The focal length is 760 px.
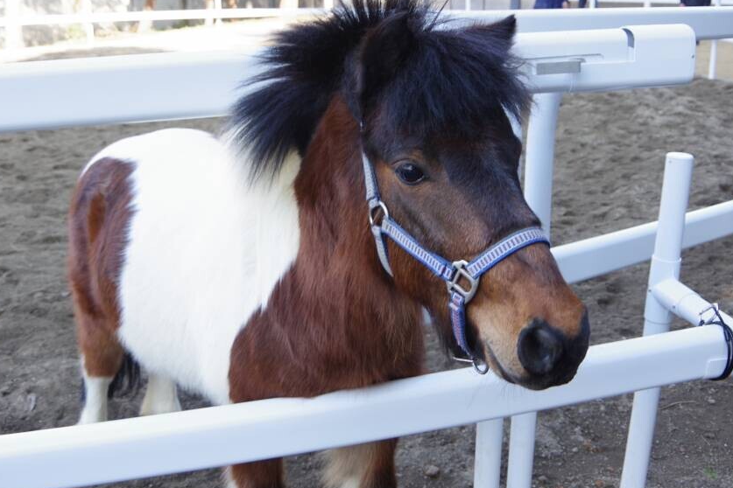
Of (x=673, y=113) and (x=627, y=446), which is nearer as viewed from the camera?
(x=627, y=446)

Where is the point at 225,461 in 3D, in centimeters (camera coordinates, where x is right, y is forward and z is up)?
(-26, 140, -39)

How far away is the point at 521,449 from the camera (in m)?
2.48

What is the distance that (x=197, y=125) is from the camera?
8.38 m

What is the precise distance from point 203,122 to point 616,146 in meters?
4.40

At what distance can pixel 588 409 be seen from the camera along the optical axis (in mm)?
3251

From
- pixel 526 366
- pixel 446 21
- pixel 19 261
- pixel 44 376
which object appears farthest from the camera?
pixel 19 261

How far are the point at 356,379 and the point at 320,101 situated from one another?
64cm

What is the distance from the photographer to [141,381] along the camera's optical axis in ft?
12.0

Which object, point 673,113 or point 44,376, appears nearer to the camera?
point 44,376

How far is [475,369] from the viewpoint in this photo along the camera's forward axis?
157 cm

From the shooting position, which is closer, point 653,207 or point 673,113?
point 653,207

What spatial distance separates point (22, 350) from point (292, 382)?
8.05 ft

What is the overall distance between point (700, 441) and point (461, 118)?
84.7 inches

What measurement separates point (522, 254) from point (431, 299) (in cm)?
26

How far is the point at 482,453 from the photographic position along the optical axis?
2.40 m

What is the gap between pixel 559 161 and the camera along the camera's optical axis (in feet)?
22.4

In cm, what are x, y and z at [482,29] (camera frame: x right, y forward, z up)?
(25, 160, 46)

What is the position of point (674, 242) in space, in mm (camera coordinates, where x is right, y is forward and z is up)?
(902, 2236, 5)

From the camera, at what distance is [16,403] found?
335cm

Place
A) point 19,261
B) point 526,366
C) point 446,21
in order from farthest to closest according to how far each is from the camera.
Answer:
1. point 19,261
2. point 446,21
3. point 526,366

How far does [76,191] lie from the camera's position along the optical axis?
3.24 meters

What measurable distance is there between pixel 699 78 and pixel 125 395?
879cm
